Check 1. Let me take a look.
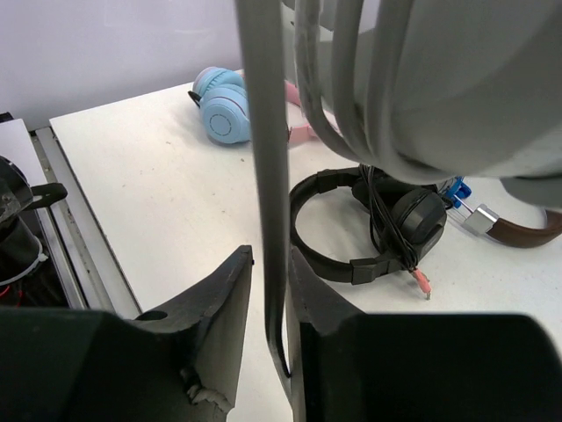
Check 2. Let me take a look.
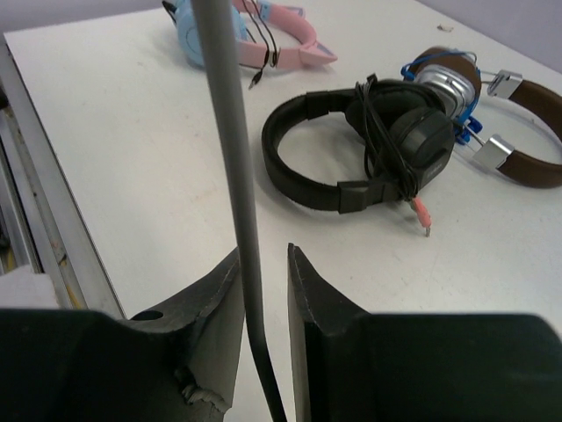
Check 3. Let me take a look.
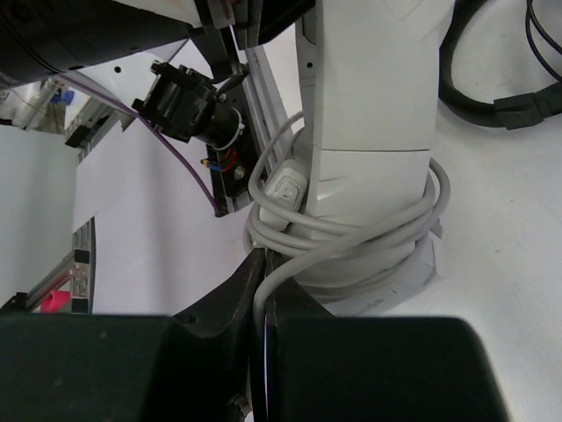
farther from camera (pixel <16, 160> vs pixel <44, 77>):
pixel <16, 160>
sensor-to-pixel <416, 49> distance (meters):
0.11
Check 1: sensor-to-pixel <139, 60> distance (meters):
0.59
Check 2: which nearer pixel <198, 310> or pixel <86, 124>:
pixel <198, 310>
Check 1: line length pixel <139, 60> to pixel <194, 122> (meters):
0.16
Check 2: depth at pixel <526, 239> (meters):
0.32
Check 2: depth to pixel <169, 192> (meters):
0.32
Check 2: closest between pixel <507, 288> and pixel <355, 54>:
pixel <507, 288>
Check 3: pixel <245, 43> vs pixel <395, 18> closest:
pixel <395, 18>
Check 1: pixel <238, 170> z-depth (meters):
0.49
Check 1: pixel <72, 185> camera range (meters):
0.46
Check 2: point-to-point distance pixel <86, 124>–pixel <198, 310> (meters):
0.37
